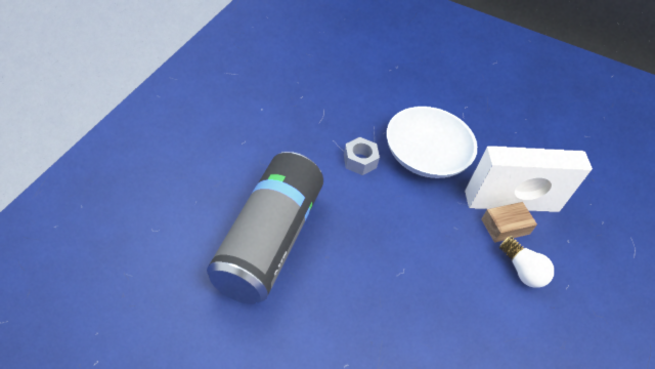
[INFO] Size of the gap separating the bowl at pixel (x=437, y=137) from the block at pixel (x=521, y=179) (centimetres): 1.0
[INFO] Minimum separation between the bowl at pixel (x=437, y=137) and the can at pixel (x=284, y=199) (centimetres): 8.3
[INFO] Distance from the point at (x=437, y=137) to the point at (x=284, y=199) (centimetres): 21.3
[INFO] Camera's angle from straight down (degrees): 38
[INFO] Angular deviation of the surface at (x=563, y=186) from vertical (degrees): 0
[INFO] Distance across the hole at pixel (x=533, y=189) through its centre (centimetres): 3.4
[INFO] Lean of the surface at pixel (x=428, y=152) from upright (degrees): 90
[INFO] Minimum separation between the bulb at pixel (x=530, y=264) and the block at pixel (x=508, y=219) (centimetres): 0.5
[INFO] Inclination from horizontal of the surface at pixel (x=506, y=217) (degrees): 0
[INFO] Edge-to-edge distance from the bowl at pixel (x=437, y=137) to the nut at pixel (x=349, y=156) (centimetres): 1.1
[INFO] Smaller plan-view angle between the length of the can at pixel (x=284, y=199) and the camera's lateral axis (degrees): 69
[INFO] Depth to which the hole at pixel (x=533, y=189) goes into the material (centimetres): 0.9
